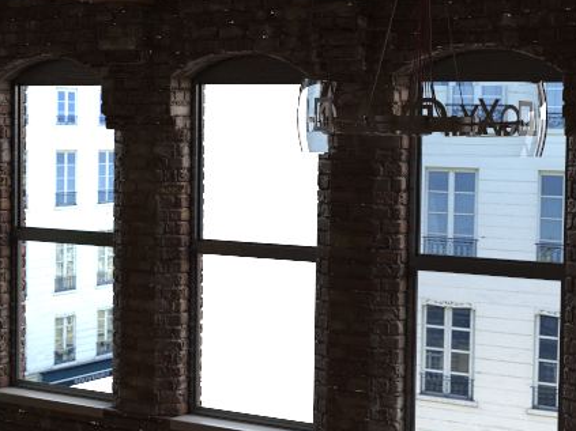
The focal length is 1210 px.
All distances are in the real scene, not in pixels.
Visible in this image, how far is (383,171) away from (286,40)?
0.92 meters

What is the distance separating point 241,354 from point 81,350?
1.25 meters

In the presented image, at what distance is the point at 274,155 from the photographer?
6.98 m

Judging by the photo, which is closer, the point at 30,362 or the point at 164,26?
the point at 164,26

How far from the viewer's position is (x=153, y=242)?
724 centimetres

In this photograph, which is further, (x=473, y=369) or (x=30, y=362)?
(x=30, y=362)

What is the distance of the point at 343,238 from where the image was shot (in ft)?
21.4

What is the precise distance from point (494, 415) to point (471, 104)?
3.15m

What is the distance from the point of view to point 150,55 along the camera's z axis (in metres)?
7.11

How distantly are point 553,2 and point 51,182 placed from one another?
3651 millimetres

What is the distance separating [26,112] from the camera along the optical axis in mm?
8030

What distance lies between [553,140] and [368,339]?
1.45 m

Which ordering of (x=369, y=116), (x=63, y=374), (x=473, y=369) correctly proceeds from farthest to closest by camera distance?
1. (x=63, y=374)
2. (x=473, y=369)
3. (x=369, y=116)

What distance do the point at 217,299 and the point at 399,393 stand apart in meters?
1.33

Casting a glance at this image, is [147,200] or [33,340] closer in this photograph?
[147,200]

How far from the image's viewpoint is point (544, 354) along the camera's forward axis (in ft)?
20.0

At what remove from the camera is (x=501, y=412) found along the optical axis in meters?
6.24

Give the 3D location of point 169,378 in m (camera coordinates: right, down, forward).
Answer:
(-0.70, 0.97, 7.29)

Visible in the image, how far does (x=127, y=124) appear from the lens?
7313 millimetres

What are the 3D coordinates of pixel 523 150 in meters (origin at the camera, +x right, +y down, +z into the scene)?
(0.71, -0.20, 3.61)

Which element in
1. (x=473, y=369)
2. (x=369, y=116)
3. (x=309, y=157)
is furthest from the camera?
(x=309, y=157)

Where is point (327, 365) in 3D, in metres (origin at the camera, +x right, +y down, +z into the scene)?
(0.22, 0.82, 6.61)

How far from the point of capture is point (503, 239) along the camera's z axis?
20.4 feet
